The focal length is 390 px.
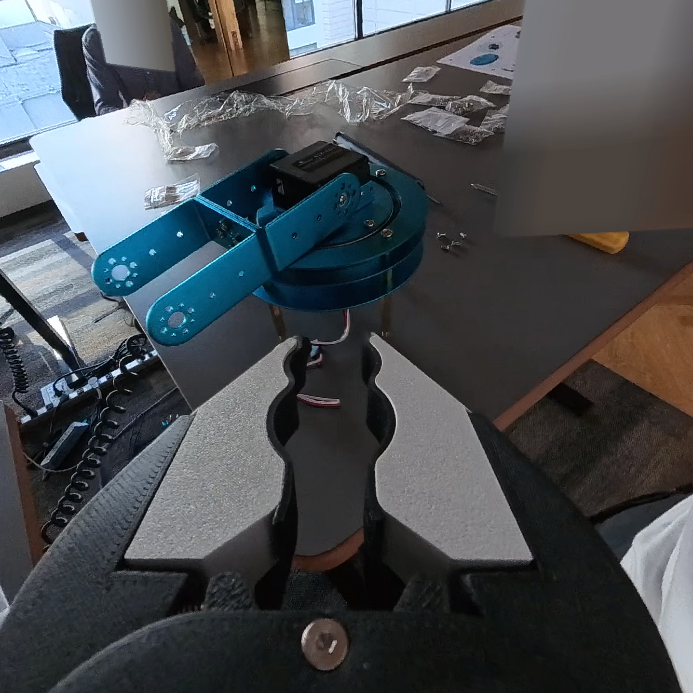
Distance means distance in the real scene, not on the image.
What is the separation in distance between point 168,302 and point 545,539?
15.1 cm

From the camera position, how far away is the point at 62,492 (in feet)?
4.427

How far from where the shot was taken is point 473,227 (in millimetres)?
346

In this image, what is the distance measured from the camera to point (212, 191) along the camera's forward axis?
0.210 m

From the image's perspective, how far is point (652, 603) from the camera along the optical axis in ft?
0.807

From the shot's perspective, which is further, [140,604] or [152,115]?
[152,115]

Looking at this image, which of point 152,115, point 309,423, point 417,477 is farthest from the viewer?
point 152,115

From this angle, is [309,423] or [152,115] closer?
[309,423]

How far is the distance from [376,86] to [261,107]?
0.606 ft

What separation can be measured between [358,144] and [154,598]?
1.565ft

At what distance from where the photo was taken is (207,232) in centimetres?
21.6

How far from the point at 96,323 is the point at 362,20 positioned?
12.384 feet

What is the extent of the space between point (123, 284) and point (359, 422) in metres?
0.142

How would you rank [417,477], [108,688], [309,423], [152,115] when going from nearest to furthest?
1. [108,688]
2. [417,477]
3. [309,423]
4. [152,115]

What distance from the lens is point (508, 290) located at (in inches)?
11.34

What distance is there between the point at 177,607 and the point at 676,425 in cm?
178.9

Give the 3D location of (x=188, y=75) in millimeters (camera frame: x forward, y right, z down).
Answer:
(2002, -782, -1328)

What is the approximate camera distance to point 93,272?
7.20 inches

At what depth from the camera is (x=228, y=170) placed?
0.462m

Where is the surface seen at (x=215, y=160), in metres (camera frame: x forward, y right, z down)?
(0.484, -0.160, -0.223)

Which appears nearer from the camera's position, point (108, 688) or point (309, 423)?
point (108, 688)

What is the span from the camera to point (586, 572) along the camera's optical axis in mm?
60

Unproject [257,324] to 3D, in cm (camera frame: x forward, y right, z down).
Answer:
(28.0, -6.5, -1.5)
